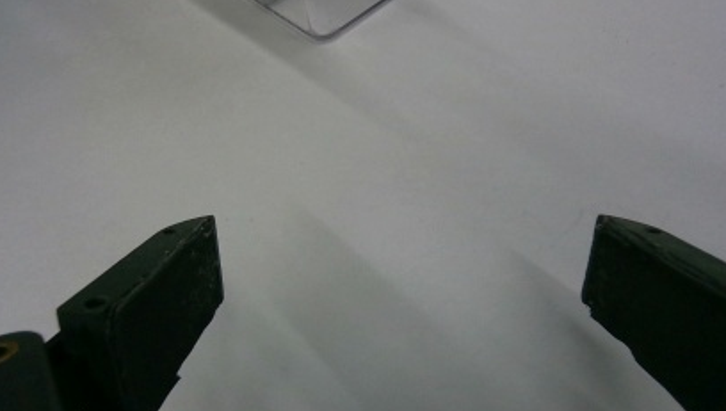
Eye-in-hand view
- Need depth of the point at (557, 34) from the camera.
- 16.2 cm
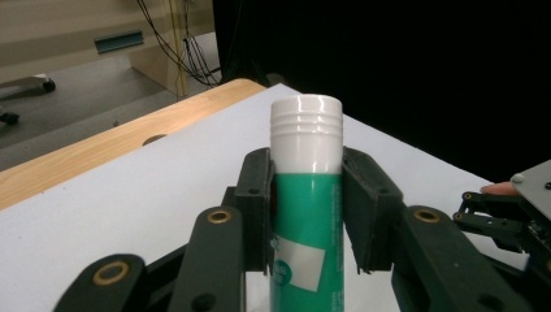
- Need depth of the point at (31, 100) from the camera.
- 147.6 cm
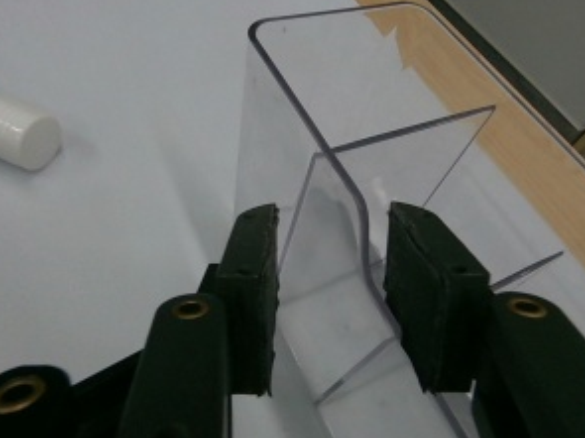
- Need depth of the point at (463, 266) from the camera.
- 7.5 cm
